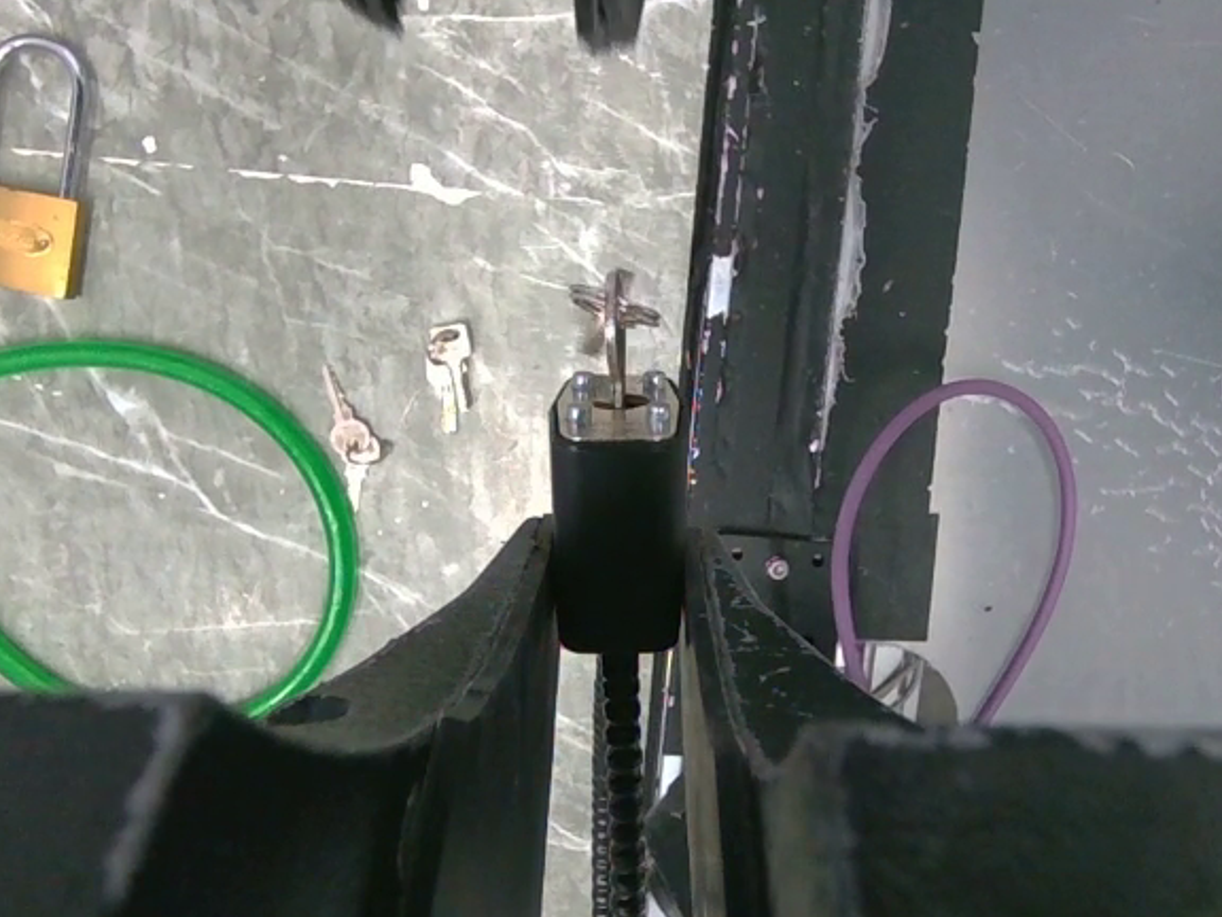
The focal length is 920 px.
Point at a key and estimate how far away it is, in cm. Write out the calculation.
Pixel: (448, 336)
Endpoints: (448, 323), (448, 431)
Span in the image = 431 - 323 = 108 px
Physical span ~ 5.2 cm
Distance from the camera = focal length * physical span / span in the image = 920 * 5.2 / 108 = 44.3 cm
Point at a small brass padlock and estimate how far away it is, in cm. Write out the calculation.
Pixel: (11, 238)
Endpoints: (8, 288), (33, 37)
Span in the image = sqrt((33 - 8)**2 + (288 - 37)**2) = 252 px
Physical span ~ 11.6 cm
Distance from the camera = focal length * physical span / span in the image = 920 * 11.6 / 252 = 42.3 cm
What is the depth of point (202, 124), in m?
0.421
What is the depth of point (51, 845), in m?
0.032
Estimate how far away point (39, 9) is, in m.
0.412
